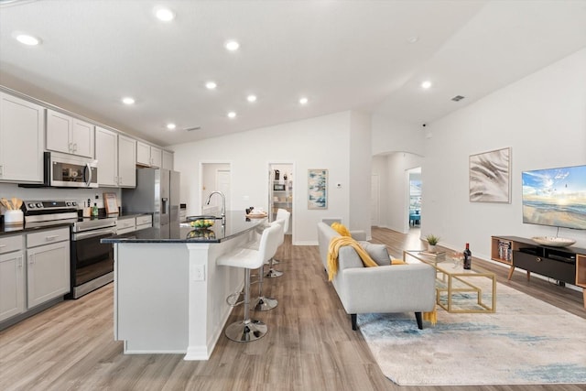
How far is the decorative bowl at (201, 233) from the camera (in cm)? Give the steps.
Opposite edges: (186, 235), (215, 235)
Actual size ~ 24.9 cm
Size in the image = 215 - 186 = 29 px
Focal length ~ 270 px
Depth = focal length * actual size / size in the image = 270 * 24.9 / 29 = 231.8 cm
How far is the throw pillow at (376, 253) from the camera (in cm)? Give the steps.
Opposite edges: (358, 242), (390, 265)
Actual size ~ 39.7 cm
Size in the image = sqrt((390 - 358)**2 + (265 - 242)**2) = 39 px
Depth = focal length * actual size / size in the image = 270 * 39.7 / 39 = 274.8 cm
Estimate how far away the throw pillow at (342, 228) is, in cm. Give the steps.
Opposite edges: (334, 222), (351, 236)
Actual size ~ 31.5 cm
Size in the image = sqrt((351 - 334)**2 + (236 - 222)**2) = 22 px
Depth = focal length * actual size / size in the image = 270 * 31.5 / 22 = 386.6 cm
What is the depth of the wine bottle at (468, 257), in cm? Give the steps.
Opposite edges: (467, 242), (467, 269)
Actual size ~ 31.2 cm
Size in the image = 269 - 242 = 27 px
Depth = focal length * actual size / size in the image = 270 * 31.2 / 27 = 312.0 cm
